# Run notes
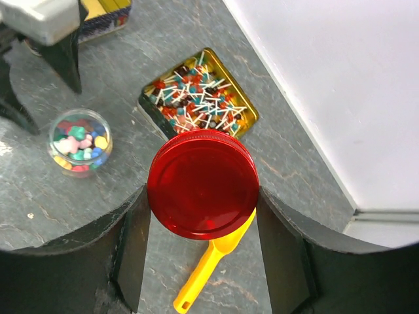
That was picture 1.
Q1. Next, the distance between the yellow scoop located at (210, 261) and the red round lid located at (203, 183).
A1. My estimate is 0.315 m.

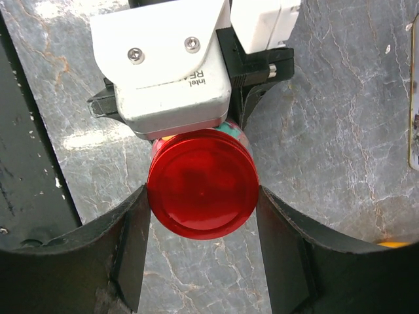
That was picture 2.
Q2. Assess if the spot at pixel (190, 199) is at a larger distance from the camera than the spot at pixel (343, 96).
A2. No

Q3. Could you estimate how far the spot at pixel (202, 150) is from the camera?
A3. Depth: 0.137 m.

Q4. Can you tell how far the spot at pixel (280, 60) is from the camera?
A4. Somewhere near 0.146 m.

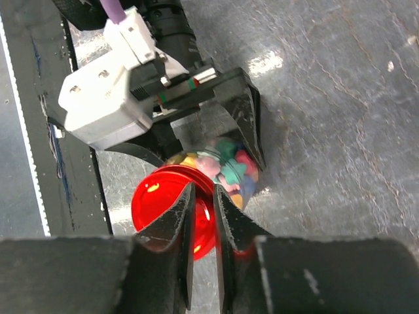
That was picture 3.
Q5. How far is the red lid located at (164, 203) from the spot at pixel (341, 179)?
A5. My estimate is 0.177 m.

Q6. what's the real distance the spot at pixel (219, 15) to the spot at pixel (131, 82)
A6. Roughly 0.198 m in a straight line.

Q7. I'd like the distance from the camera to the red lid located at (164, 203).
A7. About 0.165 m from the camera.

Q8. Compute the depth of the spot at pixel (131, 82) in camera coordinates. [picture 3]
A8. Somewhere near 0.126 m.

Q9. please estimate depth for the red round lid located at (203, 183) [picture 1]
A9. I'd say 0.144 m.

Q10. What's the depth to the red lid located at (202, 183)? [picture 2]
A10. 0.144 m, roughly.

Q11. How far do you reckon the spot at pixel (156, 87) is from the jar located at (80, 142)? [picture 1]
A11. Roughly 0.165 m in a straight line.

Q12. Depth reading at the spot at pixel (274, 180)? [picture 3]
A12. Roughly 0.268 m.

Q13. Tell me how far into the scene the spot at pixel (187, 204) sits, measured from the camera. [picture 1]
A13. Close to 0.147 m.

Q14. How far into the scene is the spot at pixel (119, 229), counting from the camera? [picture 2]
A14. The spot at pixel (119, 229) sits about 0.092 m away.

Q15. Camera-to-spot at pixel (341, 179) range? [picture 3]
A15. That's 0.245 m.

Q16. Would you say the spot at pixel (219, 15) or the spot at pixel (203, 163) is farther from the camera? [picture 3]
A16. The farther one is the spot at pixel (219, 15).

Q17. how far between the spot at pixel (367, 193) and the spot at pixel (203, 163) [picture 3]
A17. About 0.157 m apart.

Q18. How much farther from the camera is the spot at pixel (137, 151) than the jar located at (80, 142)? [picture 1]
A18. 0.086 m more distance.

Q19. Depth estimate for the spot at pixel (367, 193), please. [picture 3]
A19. 0.238 m, roughly.

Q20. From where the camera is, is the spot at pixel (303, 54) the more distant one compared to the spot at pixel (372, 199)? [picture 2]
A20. No

